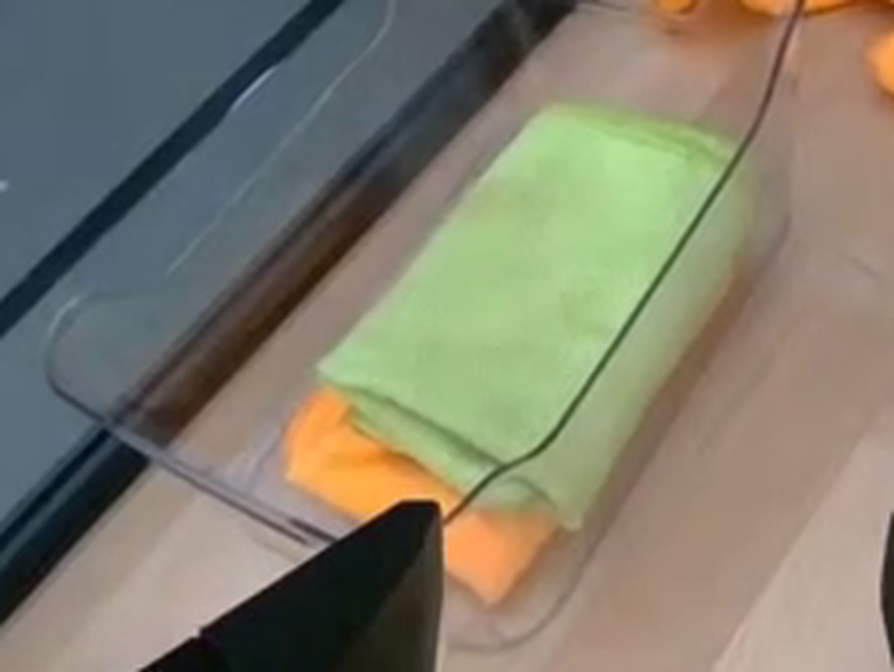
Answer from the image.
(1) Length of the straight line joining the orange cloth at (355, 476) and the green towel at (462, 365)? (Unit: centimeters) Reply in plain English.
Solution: The distance of the orange cloth at (355, 476) from the green towel at (462, 365) is about 5.5 cm.
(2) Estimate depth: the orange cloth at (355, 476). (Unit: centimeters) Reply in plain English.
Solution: In this image, the depth of the orange cloth at (355, 476) is roughly 39.1 cm.
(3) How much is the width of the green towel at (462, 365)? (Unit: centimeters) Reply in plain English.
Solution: To grasp the green towel at (462, 365), the gripper must open about 10.2 cm.
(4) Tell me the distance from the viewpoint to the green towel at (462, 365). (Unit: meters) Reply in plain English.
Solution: The green towel at (462, 365) appears at a camera distance of 0.382 m.
